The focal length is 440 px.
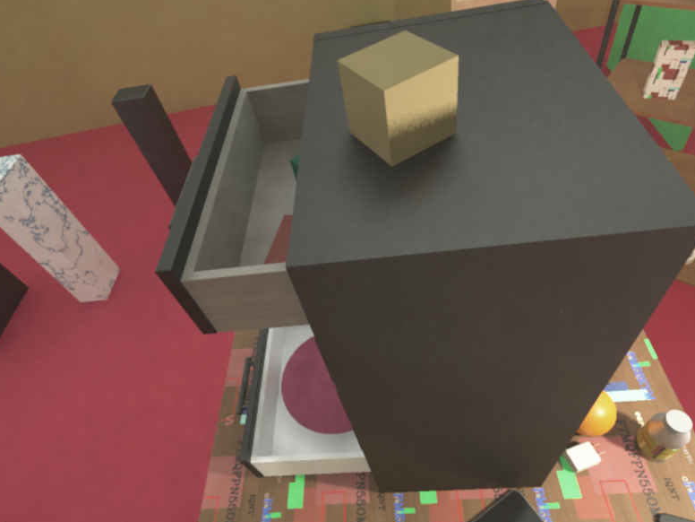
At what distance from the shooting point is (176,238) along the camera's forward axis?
33.8 cm

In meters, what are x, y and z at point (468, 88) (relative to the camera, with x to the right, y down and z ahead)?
(0.102, -0.144, 0.371)

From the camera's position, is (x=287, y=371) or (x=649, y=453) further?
(x=287, y=371)

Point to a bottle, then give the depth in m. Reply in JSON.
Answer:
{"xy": [663, 436], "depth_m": 0.612}

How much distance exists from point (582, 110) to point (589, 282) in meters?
0.13

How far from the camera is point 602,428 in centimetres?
65.7

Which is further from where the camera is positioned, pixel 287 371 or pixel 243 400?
pixel 287 371

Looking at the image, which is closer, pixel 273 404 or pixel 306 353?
pixel 273 404

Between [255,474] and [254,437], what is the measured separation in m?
0.07

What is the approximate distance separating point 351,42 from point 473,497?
64.8 centimetres

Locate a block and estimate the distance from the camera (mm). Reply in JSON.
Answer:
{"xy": [400, 95], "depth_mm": 286}

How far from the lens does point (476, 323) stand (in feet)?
1.06

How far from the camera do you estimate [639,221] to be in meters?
0.25

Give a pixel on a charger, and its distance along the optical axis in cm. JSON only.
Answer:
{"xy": [582, 456], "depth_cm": 66.4}

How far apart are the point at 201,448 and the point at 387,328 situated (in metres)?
1.51

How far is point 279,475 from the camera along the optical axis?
0.74m

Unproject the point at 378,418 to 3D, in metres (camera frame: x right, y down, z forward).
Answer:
(0.032, 0.163, 0.461)

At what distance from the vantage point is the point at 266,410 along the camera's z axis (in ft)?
2.42

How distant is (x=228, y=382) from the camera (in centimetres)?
86.4

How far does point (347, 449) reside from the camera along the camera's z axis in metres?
0.73
